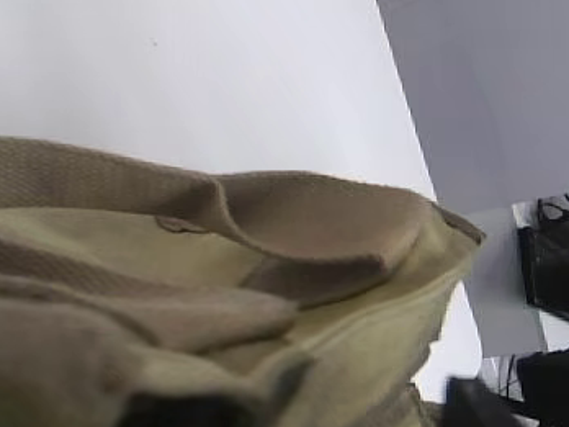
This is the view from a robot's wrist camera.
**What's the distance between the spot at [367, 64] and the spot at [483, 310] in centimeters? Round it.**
I get 91 cm.

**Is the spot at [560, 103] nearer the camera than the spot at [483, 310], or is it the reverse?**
That's the spot at [560, 103].

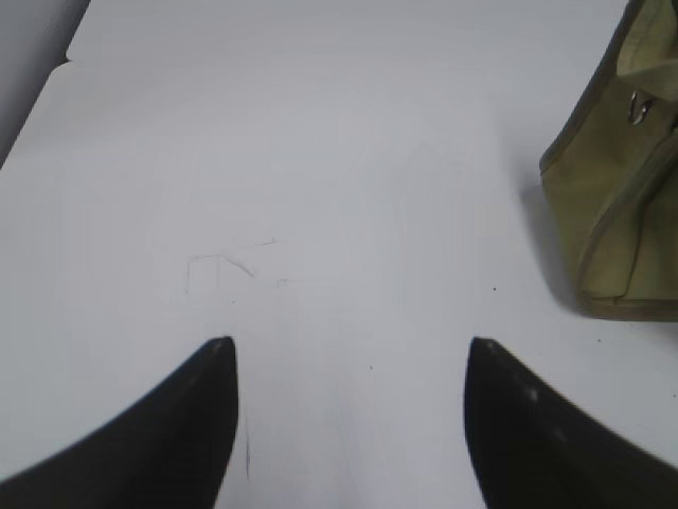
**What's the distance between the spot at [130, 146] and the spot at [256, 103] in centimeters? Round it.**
I get 10 cm.

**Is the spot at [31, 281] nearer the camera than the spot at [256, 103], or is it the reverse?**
That's the spot at [31, 281].

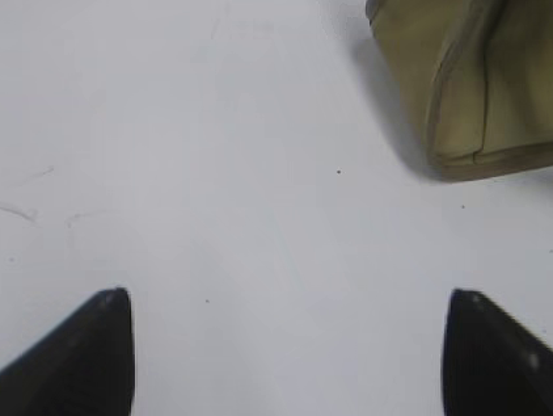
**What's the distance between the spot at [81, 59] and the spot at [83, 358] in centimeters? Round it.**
I get 29 cm.

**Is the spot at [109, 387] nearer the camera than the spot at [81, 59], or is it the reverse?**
That's the spot at [109, 387].

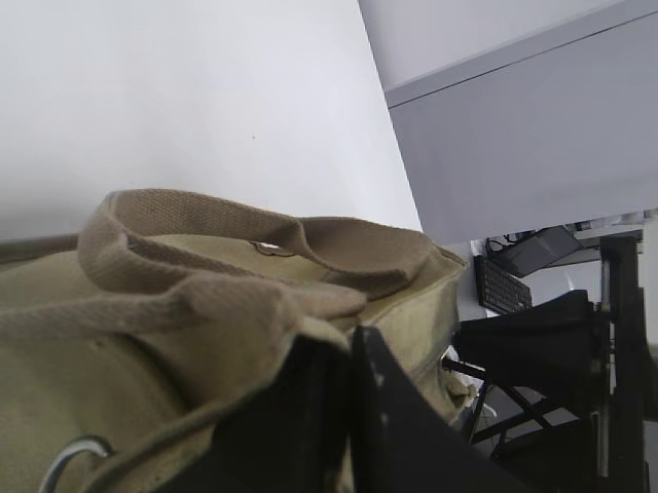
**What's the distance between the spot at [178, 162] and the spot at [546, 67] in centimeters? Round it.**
I get 97 cm.

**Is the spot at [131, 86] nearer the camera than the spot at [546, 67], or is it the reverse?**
That's the spot at [131, 86].

